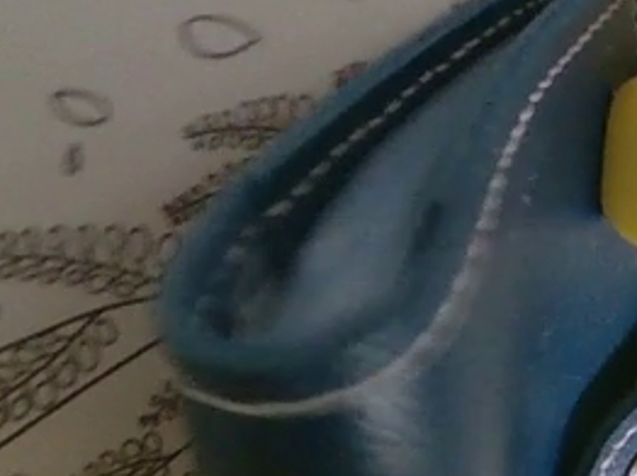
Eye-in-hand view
Operator: how far away is pixel column 334, row 435 from the camera in this shot
In metres, please. Tell me briefly.
Robot: 0.058 m.
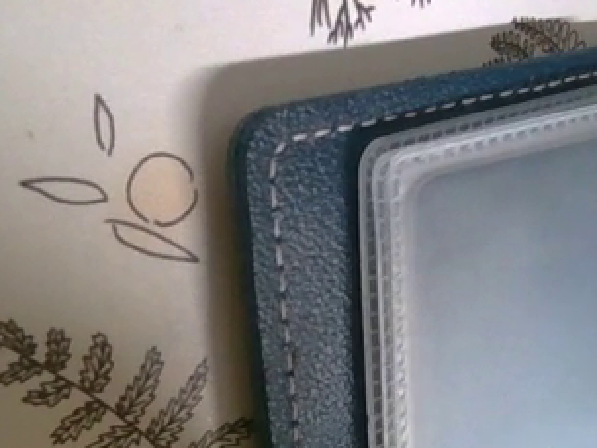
Operator: how far away is pixel column 523, row 437 from the camera in this shot
In metres, please. Tell me briefly.
Robot: 0.097 m.
